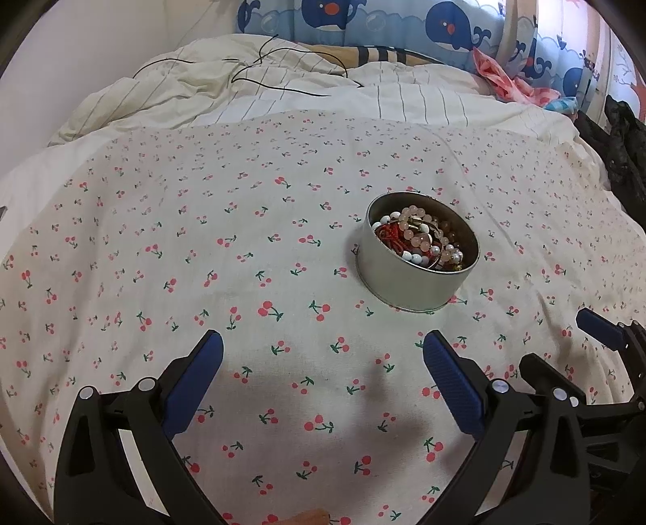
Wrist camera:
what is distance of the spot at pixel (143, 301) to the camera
Roughly 18.1 cm from the viewpoint.

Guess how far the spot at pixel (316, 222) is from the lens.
Around 23.9 cm.

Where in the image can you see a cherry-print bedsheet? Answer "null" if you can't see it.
(202, 250)

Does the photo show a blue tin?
No

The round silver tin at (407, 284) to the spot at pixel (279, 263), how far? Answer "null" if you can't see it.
Somewhere around 10.3 cm.

